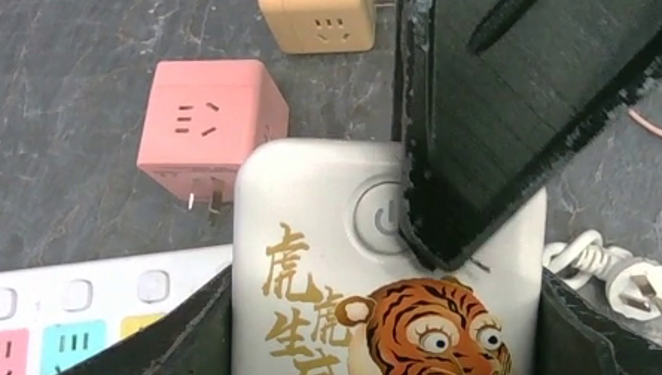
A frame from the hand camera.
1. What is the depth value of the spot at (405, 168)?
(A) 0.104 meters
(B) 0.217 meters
(A)
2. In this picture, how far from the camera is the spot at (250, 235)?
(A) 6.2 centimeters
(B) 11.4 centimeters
(B)
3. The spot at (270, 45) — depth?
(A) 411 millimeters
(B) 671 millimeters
(A)
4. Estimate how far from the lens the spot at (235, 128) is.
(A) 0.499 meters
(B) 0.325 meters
(B)
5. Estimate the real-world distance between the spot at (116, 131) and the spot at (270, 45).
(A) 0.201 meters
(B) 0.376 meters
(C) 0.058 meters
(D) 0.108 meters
(D)
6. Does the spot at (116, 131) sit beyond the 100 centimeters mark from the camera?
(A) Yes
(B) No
(B)
